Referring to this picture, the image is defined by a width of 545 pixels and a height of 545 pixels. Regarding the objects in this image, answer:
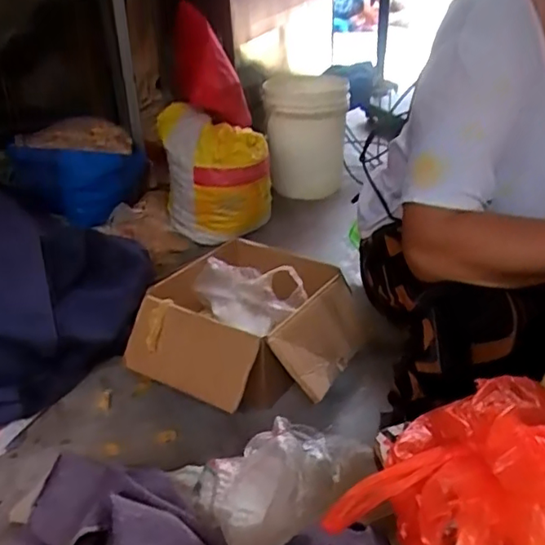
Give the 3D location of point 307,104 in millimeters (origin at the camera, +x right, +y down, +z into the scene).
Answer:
(104, -504, 1726)

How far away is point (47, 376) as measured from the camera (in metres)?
1.198

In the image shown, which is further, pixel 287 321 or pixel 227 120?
pixel 227 120

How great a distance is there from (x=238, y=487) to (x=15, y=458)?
1.935 ft

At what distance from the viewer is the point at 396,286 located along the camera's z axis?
742mm

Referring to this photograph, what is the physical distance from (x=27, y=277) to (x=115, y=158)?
558 millimetres

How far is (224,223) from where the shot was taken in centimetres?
175.8

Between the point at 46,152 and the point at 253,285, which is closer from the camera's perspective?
the point at 253,285

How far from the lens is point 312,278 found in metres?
1.256

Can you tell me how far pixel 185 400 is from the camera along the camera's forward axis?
1.152 meters

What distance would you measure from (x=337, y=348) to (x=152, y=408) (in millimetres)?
397

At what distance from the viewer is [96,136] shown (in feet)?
5.767

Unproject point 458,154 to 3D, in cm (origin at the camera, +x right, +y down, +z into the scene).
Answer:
(20.2, -12.8, 62.5)

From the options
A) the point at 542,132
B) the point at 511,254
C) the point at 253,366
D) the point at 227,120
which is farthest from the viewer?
the point at 227,120

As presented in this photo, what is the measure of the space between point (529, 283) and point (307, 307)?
587 millimetres

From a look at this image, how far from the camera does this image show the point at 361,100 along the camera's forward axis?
2.060m

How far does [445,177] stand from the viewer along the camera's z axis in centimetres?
63.9

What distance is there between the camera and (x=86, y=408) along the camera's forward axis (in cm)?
119.5

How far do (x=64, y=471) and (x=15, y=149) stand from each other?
46.11 inches

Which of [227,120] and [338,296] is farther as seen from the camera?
[227,120]

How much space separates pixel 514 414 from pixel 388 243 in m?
0.493

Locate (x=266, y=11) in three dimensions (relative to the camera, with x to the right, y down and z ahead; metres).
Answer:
(-0.016, -0.698, 1.546)

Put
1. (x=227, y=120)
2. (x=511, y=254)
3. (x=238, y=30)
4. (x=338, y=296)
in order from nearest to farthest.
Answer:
(x=511, y=254) → (x=338, y=296) → (x=238, y=30) → (x=227, y=120)
